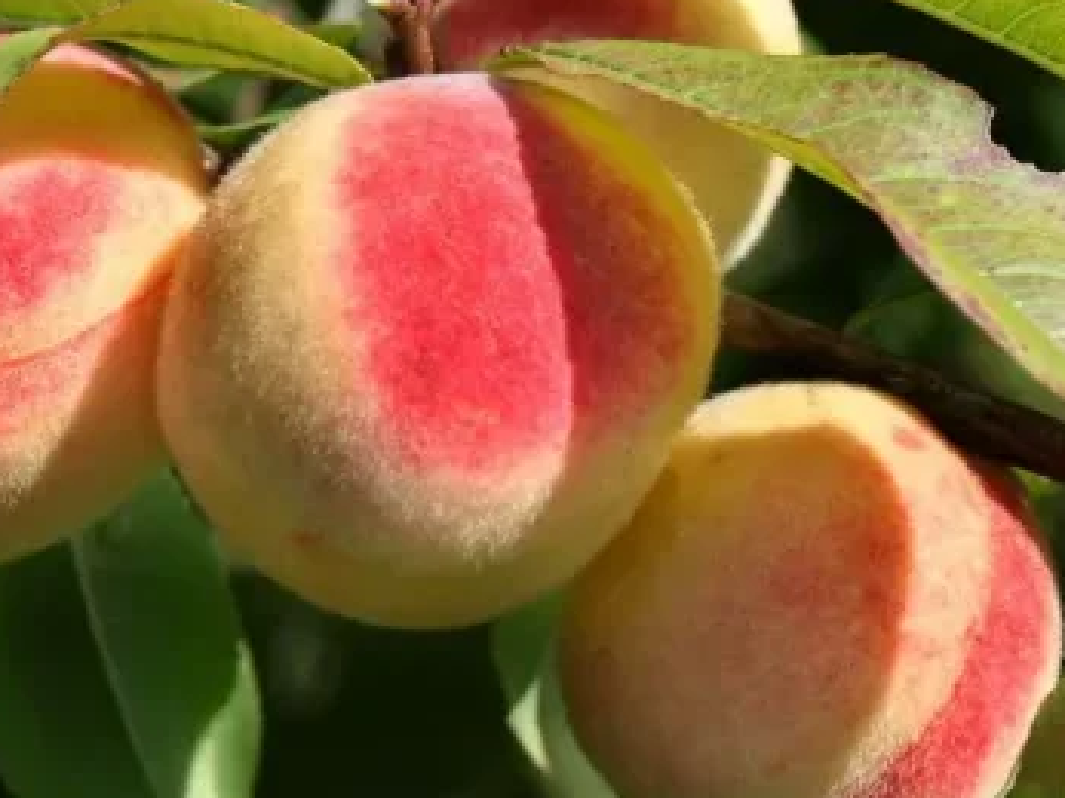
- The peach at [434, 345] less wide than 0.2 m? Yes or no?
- Yes
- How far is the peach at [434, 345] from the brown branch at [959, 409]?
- About 0.089 m
